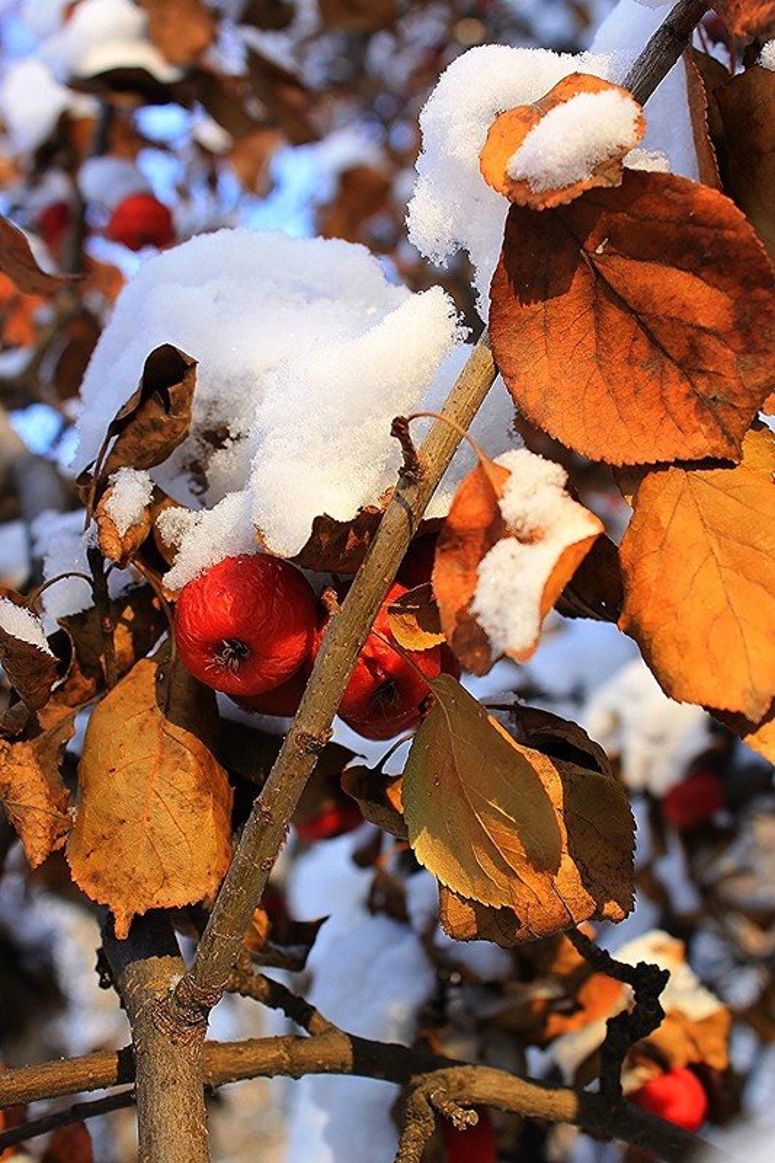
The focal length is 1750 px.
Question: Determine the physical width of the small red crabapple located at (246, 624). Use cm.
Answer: 2.6 centimeters

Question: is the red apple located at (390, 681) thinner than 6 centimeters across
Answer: Yes

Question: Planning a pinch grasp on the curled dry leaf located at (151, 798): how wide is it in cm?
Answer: 2.7 centimeters

